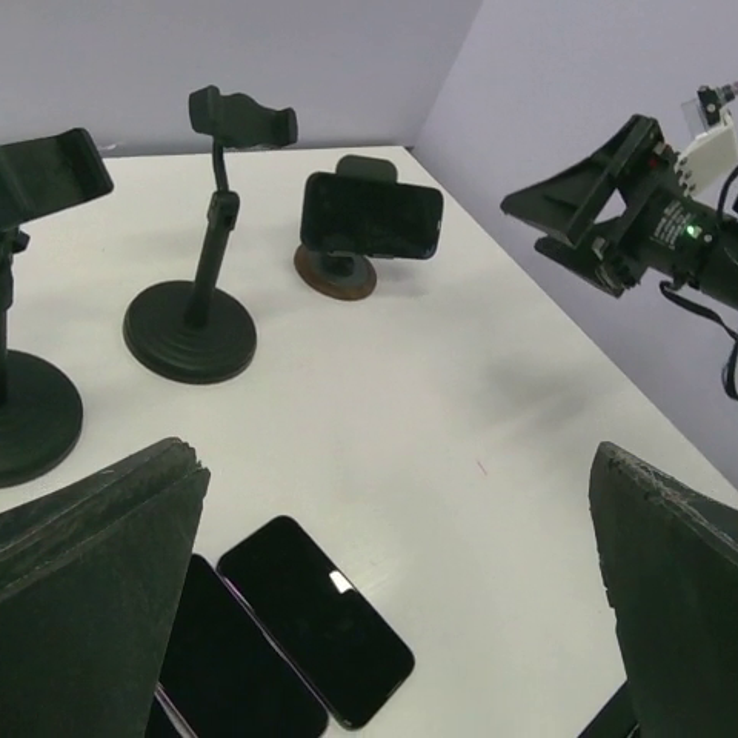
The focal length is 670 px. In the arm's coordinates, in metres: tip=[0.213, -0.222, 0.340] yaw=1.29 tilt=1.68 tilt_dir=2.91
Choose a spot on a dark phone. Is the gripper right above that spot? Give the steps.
Dark phone: at (234, 688)
Where the gripper would land: below the image
Error right in the image: about 0.023 m
Error up in the image: about 0.063 m
Image right, in the arm's axes = (cos(yaw), sin(yaw)) = (cos(1.29), sin(1.29)) = (0.277, 0.961)
Image up, in the arm's axes = (-sin(yaw), cos(yaw)) = (-0.961, 0.277)
Move = error right * image right + error up * image up = 0.023 * (0.277, 0.961) + 0.063 * (-0.961, 0.277) = (-0.054, 0.040) m
Target = tip + move = (0.213, -0.222) + (-0.054, 0.040) = (0.159, -0.182) m
Distance to move = sqrt((-0.054)^2 + 0.040^2) = 0.067 m
Lined up (within 0.02 m)? 0.067 >= 0.02, so no
